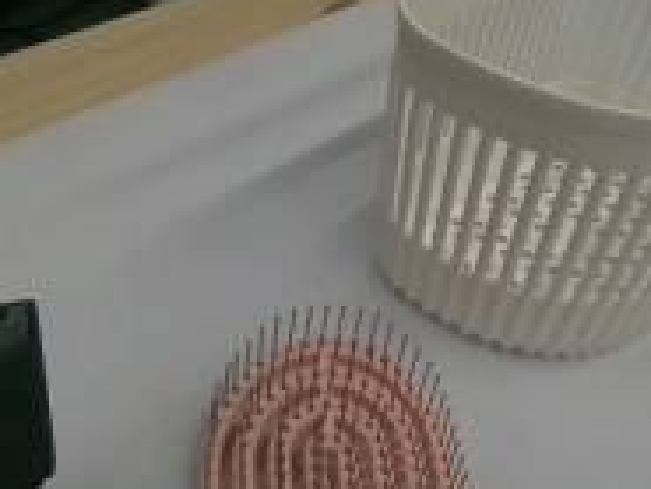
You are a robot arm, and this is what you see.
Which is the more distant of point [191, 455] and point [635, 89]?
Point [635, 89]
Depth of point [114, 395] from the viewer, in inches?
9.2 inches
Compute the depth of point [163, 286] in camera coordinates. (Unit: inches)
10.6 inches
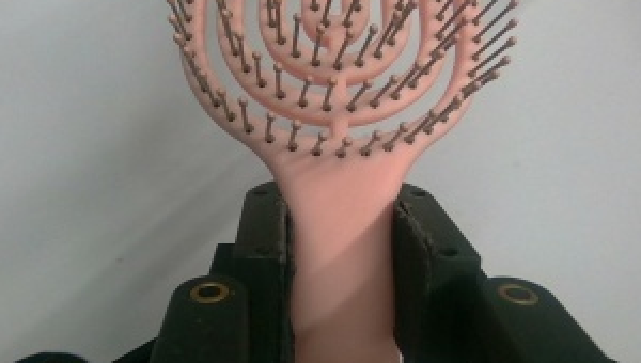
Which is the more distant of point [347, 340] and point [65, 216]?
Point [65, 216]
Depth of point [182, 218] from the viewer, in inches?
6.7 inches
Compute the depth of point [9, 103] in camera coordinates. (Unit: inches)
6.9 inches
